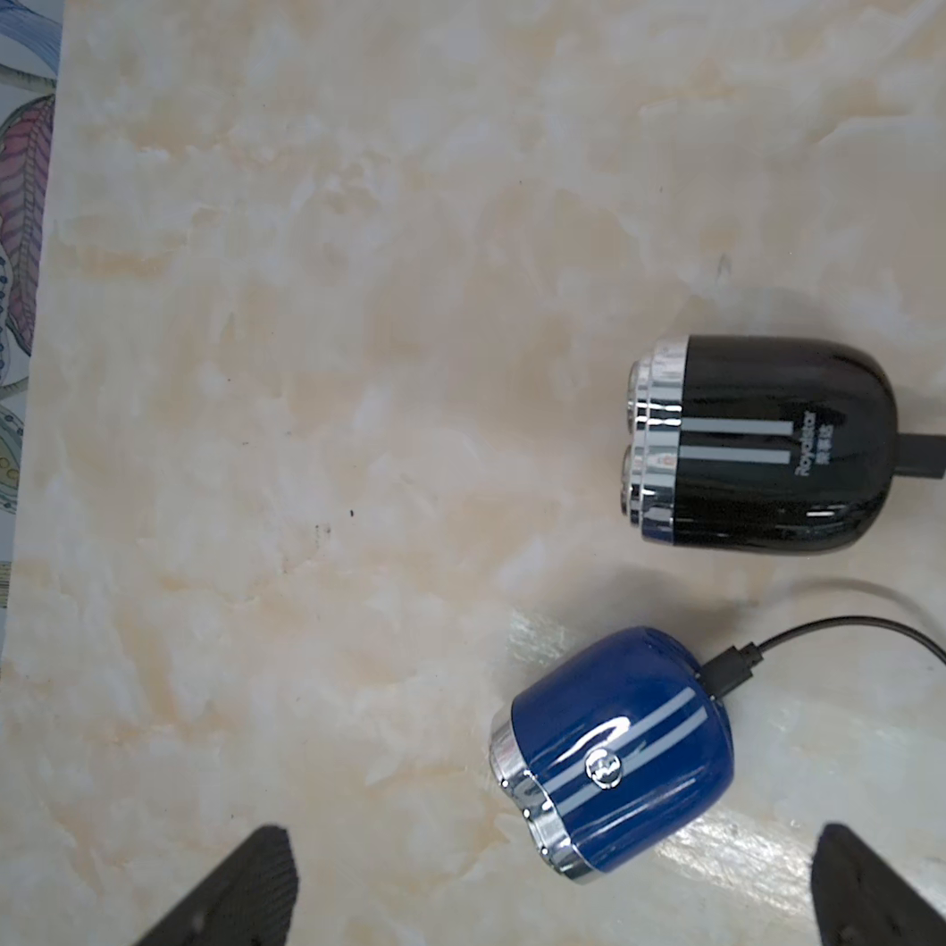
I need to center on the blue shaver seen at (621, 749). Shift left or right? Should be right.
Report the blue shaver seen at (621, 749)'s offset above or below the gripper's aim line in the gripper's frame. The gripper should go 4.1 cm down.
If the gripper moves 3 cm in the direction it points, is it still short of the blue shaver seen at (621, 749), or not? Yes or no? yes
